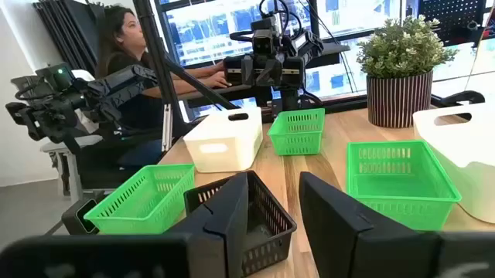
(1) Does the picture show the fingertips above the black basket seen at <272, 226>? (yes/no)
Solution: yes
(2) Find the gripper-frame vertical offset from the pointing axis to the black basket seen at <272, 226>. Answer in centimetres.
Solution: 16.7 centimetres down
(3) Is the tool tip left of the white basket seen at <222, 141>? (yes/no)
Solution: no
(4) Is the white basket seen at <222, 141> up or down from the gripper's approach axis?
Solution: down
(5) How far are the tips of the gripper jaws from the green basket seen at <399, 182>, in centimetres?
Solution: 35.2 centimetres
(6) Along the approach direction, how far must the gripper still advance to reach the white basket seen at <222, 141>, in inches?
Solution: 13.5 inches
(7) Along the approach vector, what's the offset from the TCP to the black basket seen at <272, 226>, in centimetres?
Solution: 17.3 centimetres
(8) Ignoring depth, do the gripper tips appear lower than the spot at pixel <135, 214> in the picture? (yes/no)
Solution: no
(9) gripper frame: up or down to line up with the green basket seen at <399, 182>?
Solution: down
